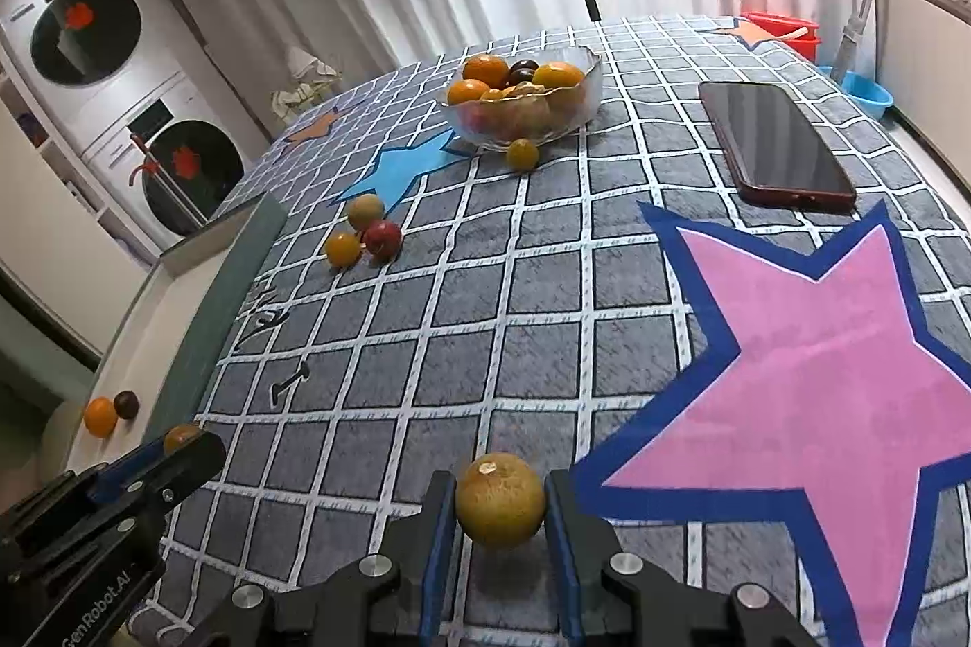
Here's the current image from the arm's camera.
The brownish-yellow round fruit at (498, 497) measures 0.9 in across.
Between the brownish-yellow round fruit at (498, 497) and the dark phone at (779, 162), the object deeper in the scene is the dark phone.
